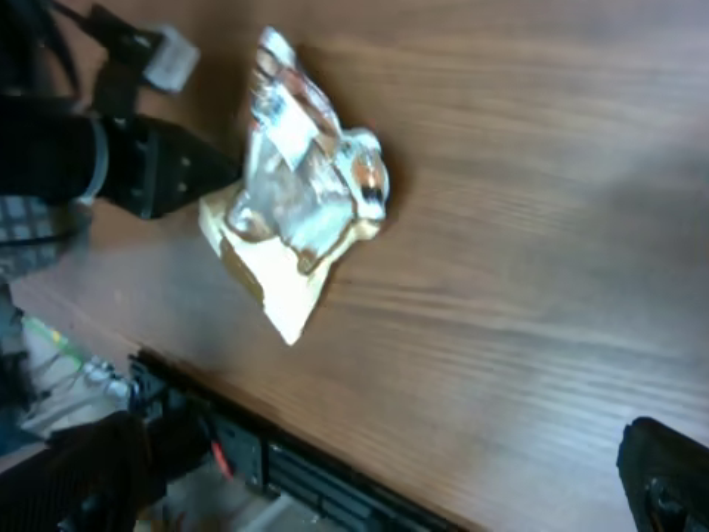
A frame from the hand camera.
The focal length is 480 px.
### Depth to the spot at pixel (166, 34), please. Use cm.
33

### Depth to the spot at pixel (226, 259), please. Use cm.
47

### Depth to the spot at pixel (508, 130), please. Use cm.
28

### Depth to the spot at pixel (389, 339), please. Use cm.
38

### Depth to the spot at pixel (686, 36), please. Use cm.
22

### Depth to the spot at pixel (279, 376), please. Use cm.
48

